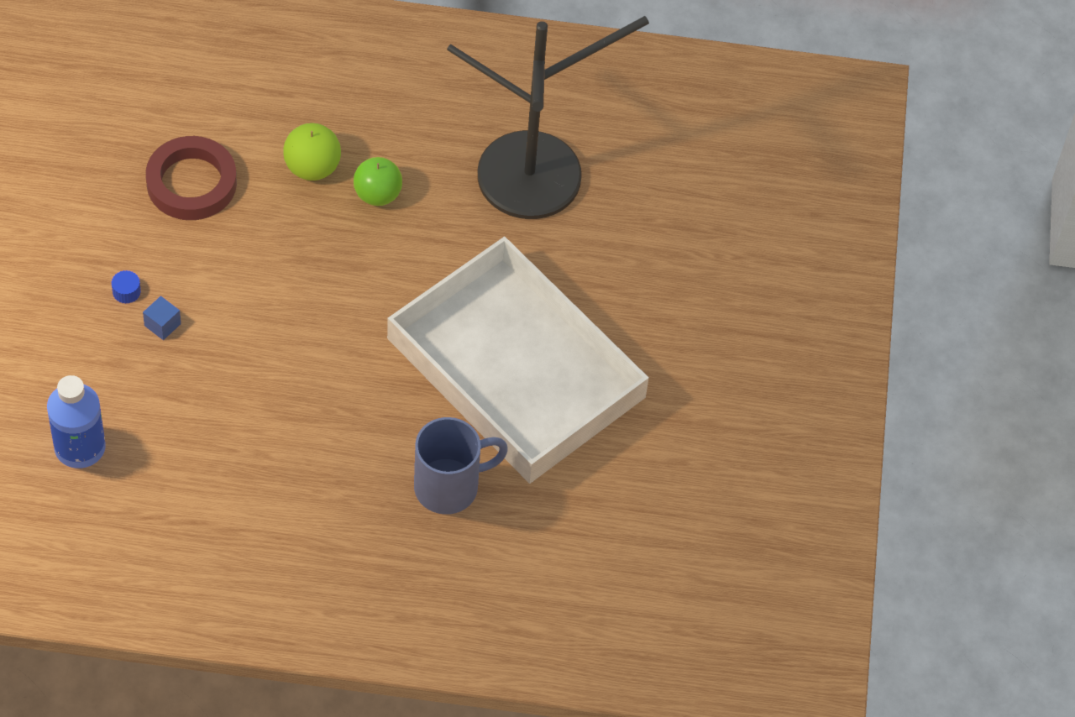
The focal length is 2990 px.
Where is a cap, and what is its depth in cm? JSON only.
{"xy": [126, 286], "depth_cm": 364.9}
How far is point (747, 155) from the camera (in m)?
3.83
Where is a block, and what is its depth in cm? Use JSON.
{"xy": [161, 317], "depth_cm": 361.7}
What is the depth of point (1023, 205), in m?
4.84
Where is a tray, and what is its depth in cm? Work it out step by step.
Position in the image: (517, 358)
Opposite edges: (441, 280), (593, 435)
Size in pixels = sqrt((593 - 441)**2 + (435 - 280)**2) = 217 px
True size ~ 27.5 cm
Distance from the camera = focal length * true size / size in pixels = 2990 * 27.5 / 217 = 378.9 cm
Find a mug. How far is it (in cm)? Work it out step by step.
Position in the image: (450, 464)
Opposite edges: (431, 510), (470, 425)
Size in pixels = sqrt((470 - 431)**2 + (510 - 425)**2) = 94 px
True size ~ 11.4 cm
Distance from the camera = focal length * true size / size in pixels = 2990 * 11.4 / 94 = 362.6 cm
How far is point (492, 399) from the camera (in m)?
3.62
